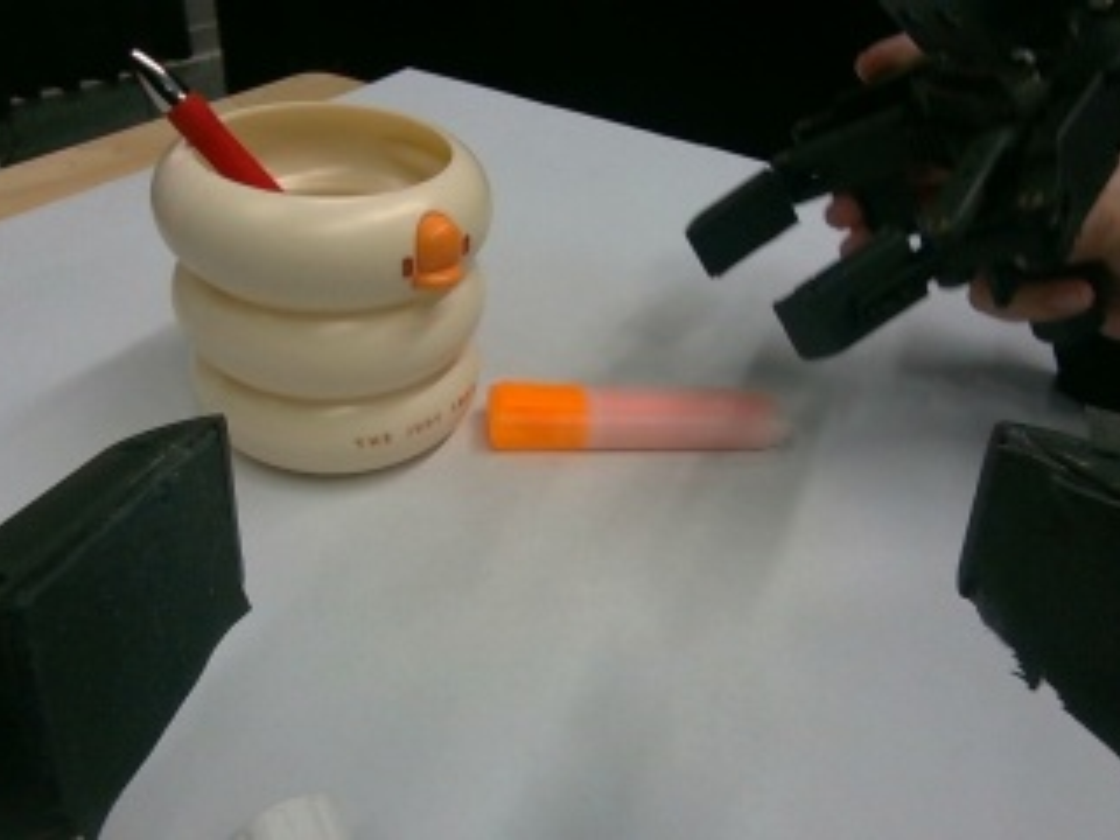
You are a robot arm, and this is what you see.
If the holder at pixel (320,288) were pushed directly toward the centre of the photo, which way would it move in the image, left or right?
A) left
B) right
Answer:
B) right
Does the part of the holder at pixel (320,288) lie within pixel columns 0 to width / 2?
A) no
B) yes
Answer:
B) yes
